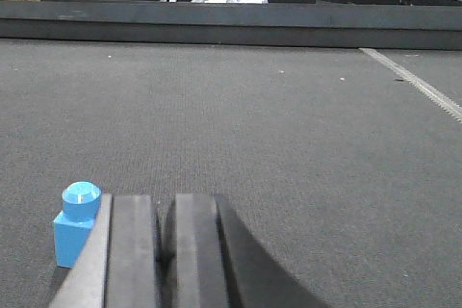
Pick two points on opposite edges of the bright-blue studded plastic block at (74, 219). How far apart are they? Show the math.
Physical size: about 6.2 cm
Opposite edges: (59, 266), (87, 182)
Apparent size = sqrt((87 - 59)^2 + (266 - 182)^2) = 89 px
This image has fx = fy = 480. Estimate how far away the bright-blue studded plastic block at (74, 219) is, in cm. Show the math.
Depth = focal length * physical size / apparent size = 480 * 6.2 / 89 = 33.4 cm
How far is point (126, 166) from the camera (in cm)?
47.7
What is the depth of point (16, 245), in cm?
36.0
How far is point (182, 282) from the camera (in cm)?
8.1
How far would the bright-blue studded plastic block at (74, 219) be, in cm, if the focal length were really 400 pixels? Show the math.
Depth = focal length * physical size / apparent size = 400 * 6.2 / 89 = 27.9 cm
